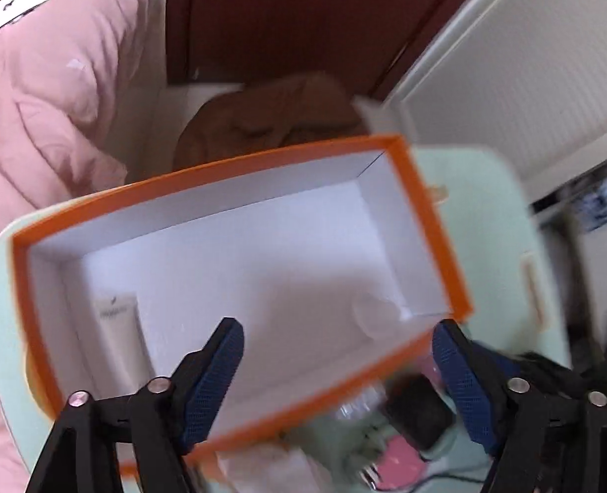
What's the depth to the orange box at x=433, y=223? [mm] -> 184
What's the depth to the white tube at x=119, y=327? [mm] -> 151
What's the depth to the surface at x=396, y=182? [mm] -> 198
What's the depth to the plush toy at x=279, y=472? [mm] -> 133
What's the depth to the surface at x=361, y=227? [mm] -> 227
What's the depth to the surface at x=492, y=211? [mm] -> 293
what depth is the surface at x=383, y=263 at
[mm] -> 226
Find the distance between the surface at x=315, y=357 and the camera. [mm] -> 189
